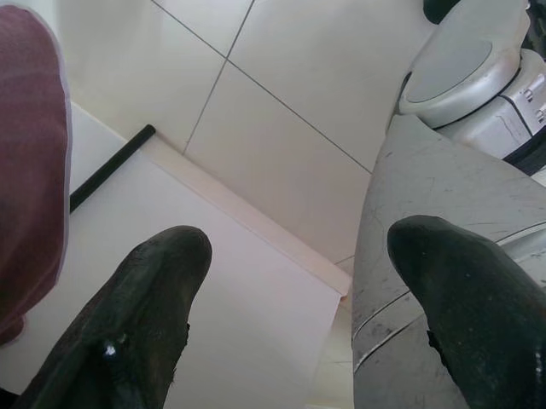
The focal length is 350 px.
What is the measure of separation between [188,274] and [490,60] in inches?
9.46

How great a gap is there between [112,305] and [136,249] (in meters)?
0.021

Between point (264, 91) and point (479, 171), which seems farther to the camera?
point (264, 91)

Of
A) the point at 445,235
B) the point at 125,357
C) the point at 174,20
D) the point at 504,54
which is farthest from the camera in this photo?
the point at 174,20

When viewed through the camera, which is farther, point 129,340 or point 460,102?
point 460,102

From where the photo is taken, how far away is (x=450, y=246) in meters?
0.078

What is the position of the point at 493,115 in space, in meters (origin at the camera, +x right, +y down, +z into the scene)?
(0.144, -0.055, 0.224)

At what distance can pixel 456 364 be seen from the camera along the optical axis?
7.0 cm

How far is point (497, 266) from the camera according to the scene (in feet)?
0.215

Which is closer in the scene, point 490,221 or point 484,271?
point 484,271

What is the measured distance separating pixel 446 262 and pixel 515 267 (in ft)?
0.051

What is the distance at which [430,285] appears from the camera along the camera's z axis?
0.084 meters

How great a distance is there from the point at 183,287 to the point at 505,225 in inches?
4.27

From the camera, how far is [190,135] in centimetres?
99.9

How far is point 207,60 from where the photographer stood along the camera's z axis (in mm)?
833

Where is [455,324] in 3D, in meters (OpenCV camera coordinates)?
(0.038, 0.026, 0.072)

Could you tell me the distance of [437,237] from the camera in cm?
8.2

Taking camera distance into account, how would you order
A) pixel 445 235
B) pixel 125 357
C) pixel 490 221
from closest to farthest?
1. pixel 125 357
2. pixel 445 235
3. pixel 490 221

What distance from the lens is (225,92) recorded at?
86.1 cm

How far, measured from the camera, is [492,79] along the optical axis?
0.221 m

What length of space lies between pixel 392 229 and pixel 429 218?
0.013 meters

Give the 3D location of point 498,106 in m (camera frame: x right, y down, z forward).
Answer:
(0.146, -0.060, 0.223)

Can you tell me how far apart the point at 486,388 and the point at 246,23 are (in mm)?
811
